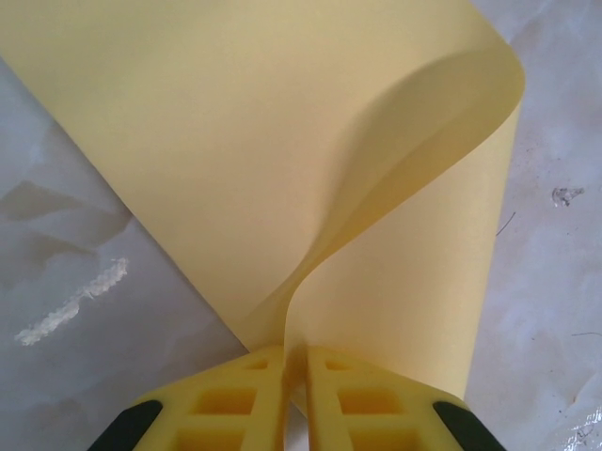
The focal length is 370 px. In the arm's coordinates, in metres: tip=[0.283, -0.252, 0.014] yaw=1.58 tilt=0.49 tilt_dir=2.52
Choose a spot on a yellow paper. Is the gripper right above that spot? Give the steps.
Yellow paper: at (310, 149)
Where the gripper would land: (298, 363)
Offset right in the picture ≈ 0.003 m
Offset up in the picture ≈ 0.054 m
Picture right, in the arm's axes = (cos(yaw), sin(yaw)) = (cos(1.58), sin(1.58)) = (-0.009, 1.000)
Picture up, in the arm's axes = (-sin(yaw), cos(yaw)) = (-1.000, -0.009)
Move = offset right × picture right + offset up × picture up = 0.003 × (-0.009, 1.000) + 0.054 × (-1.000, -0.009) = (-0.054, 0.003) m
Goal = tip + move = (0.283, -0.252) + (-0.054, 0.003) = (0.229, -0.249) m
Distance to move = √((-0.054)² + 0.003²) = 0.054 m
Lined up (within 0.02 m)? 0.054 ≥ 0.02, so no
